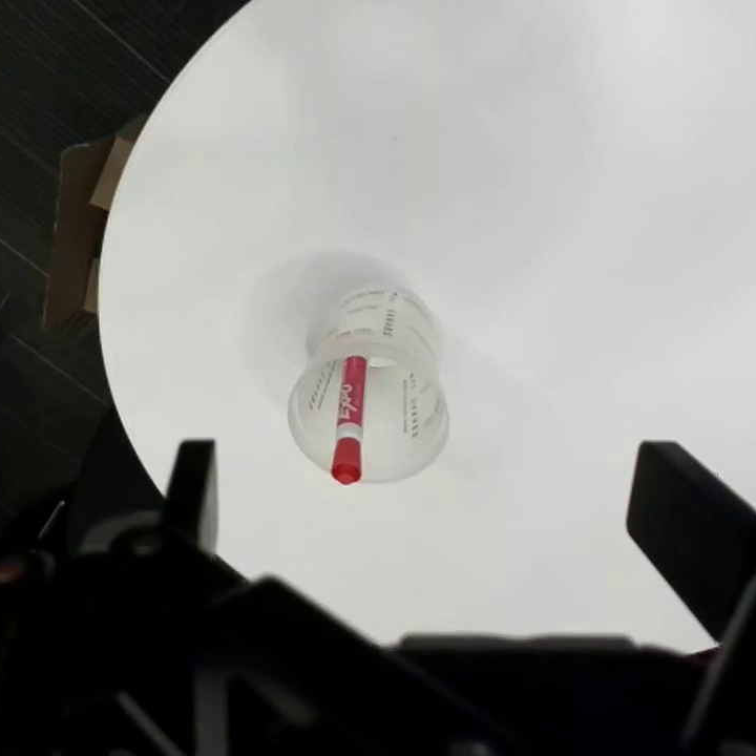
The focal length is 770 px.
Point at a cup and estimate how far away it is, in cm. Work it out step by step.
Position in the image: (413, 411)
Opposite edges: (289, 399), (437, 376)
Apparent span = √((437 - 289)² + (399 - 376)²) = 150 px
Actual span ≈ 8.5 cm
Depth = focal length × actual span / apparent span = 770 × 8.5 / 150 = 43.6 cm
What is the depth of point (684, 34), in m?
0.40
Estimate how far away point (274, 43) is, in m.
0.43
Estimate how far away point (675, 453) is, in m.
0.14
